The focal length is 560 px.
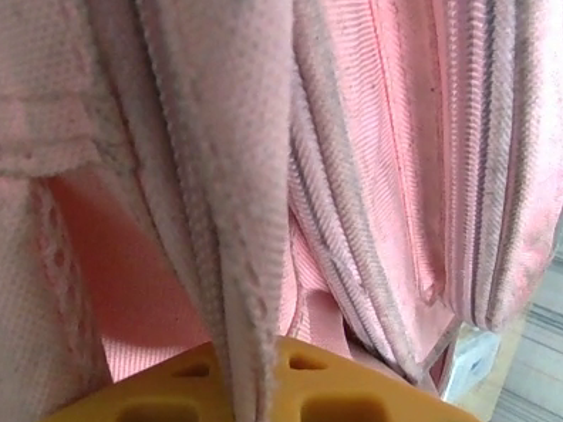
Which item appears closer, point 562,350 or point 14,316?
point 14,316

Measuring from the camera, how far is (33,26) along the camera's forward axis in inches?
2.22

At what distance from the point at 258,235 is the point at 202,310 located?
1.5 cm

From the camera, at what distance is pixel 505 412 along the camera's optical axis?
0.761 meters

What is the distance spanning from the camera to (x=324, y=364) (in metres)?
0.082

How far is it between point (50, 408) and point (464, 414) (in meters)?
0.052

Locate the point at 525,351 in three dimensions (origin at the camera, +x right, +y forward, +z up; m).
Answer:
(0.314, 0.757, -0.181)

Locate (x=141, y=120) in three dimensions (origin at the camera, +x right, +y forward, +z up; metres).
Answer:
(-0.016, 0.061, 0.010)

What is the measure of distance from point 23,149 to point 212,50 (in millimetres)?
27

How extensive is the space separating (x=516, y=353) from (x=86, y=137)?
795 mm

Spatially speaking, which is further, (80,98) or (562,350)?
(562,350)

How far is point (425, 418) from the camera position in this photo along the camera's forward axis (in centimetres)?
6.9

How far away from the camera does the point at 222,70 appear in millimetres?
54

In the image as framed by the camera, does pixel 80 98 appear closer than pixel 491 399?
Yes

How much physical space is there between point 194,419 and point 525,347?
773 mm

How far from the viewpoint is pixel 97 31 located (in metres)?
0.057

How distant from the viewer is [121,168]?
64 millimetres

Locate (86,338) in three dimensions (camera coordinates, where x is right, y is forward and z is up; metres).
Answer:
(-0.026, 0.075, -0.017)

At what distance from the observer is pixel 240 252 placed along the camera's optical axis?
2.44 inches

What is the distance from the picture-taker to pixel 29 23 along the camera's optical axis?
5.6cm
